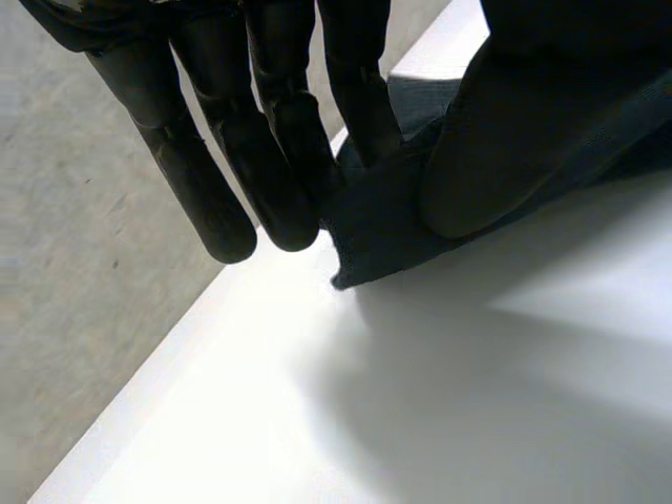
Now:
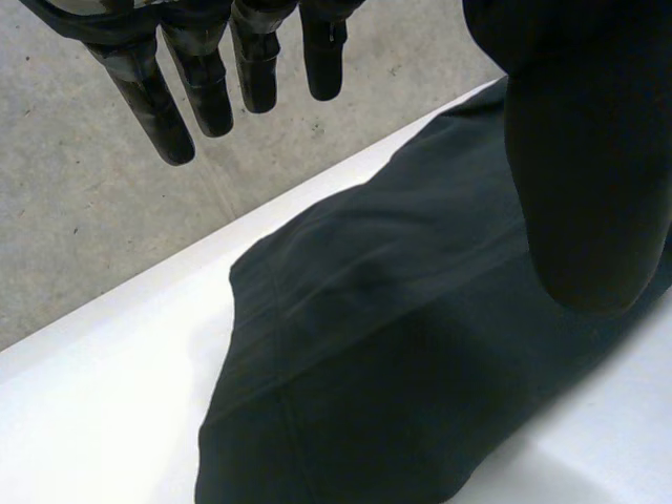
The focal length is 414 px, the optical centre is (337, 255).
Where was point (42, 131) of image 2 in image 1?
[34, 157]
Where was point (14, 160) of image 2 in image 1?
[15, 202]
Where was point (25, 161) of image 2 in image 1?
[28, 199]
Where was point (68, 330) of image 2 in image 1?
[154, 379]
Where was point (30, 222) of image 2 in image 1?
[62, 270]
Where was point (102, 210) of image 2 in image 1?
[137, 229]
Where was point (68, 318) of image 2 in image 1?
[146, 367]
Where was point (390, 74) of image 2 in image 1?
out of view
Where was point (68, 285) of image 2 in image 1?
[131, 329]
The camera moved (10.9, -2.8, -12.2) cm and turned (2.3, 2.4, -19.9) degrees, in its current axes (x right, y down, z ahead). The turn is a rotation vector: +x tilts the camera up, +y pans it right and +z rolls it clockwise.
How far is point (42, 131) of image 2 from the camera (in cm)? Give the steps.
Same point in image 1: (34, 157)
Lens distortion: small
With the camera's turn undone = (34, 157) rotated by (-2.3, -2.4, 19.9) degrees = (61, 70)
Shift in y = 70 - 131 = -61 px
Pixels from centre = 70 - 255 = -185 px
Depth = (focal length * move down - pixels from centre * move ahead) / shift = (414 * (-2.8) - (-185) * (-12.2)) / (-61) = (-1159.2 - 2257) / (-61) = -3416.2 / (-61) = 56.0 cm
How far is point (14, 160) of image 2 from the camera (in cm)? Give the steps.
Same point in image 1: (15, 202)
Lens distortion: small
With the camera's turn undone = (15, 202) rotated by (-2.3, -2.4, 19.9) degrees = (26, 105)
Shift in y = 105 - 160 = -55 px
Pixels from centre = 105 - 255 = -150 px
Depth = (focal length * move down - pixels from centre * move ahead) / shift = (414 * (-2.8) - (-150) * (-12.2)) / (-55) = (-1159.2 - 1830) / (-55) = -2989.2 / (-55) = 54.3 cm
